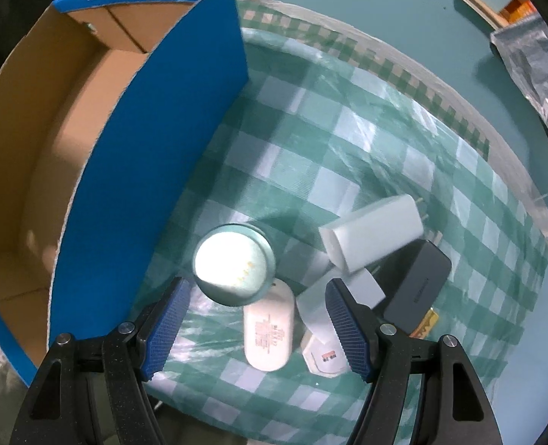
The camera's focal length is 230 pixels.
Need depth of point [315, 130] from the camera.
=> 6.8 inches
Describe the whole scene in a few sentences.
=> Several small white objects and a black one are grouped on a green checked cloth, seen from above. A blue-sided box with a brown interior stands open on the left. Dark gripper fingers reach in from the bottom edge of the photo.
Work out whether point [251, 326] or point [299, 24] is the more distant one.
=> Point [299, 24]
How much distance separates the camera from point [380, 76]?
=> 19.2 inches
I'd like to know which is nearer the camera: point [349, 234] or the smaller white plug adapter at [322, 352].
=> Point [349, 234]
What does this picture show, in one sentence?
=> It shows a robot gripper above a cluster of small white and black items on a green checked cloth, next to an open blue box.
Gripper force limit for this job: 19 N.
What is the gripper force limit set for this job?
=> 19 N
